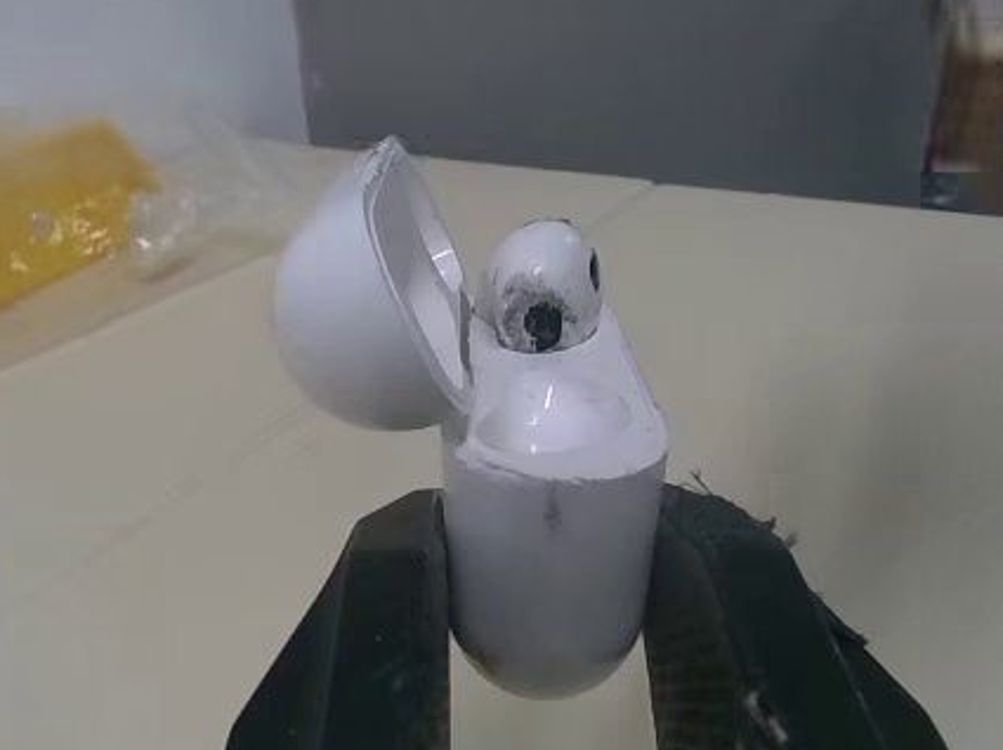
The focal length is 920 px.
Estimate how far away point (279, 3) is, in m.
0.849
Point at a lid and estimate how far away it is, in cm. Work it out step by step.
Pixel: (369, 305)
Edge pixels: (365, 157), (375, 428)
Size in the image = √((375 - 365)² + (428 - 157)²) = 271 px
True size ≈ 2.4 cm
Depth = focal length × true size / size in the image = 920 × 2.4 / 271 = 8.1 cm
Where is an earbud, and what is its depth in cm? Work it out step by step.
Pixel: (543, 284)
Edge pixels: (482, 286), (600, 286)
Size in the image = 600 - 482 = 118 px
True size ≈ 1.1 cm
Depth = focal length × true size / size in the image = 920 × 1.1 / 118 = 8.6 cm
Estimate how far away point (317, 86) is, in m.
0.881
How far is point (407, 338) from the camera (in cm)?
7.5
